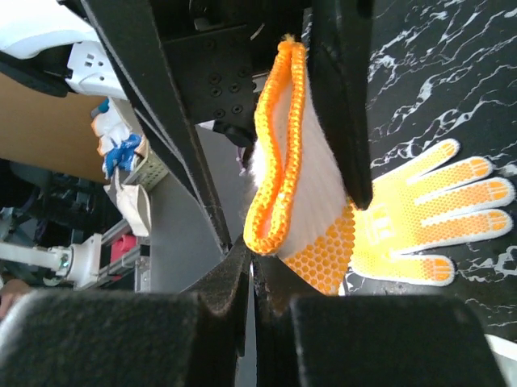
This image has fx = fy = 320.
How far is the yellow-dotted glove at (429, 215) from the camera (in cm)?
35.0
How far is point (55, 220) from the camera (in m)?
2.73
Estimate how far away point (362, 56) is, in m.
0.12
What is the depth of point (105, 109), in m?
0.93
